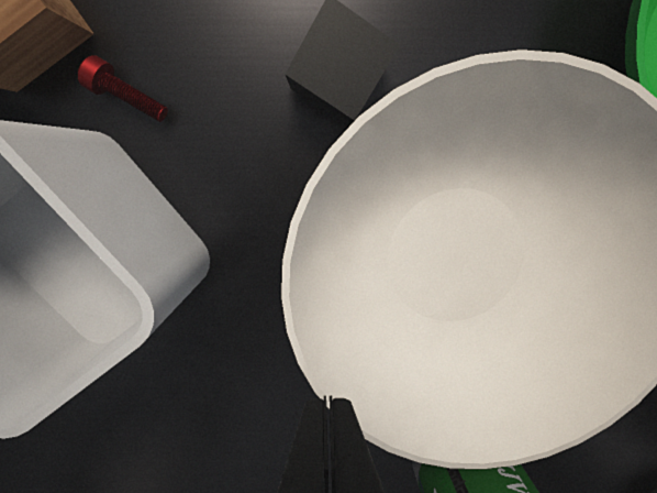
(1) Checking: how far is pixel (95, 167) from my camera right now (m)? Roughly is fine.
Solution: 0.15 m.
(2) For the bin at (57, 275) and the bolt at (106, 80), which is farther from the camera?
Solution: The bin.
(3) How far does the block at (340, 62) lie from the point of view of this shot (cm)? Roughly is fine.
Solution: 15 cm.
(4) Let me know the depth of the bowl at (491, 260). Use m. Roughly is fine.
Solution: 0.20 m.
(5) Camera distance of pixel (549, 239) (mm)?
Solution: 195 mm.
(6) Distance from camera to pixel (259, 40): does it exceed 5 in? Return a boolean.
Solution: True
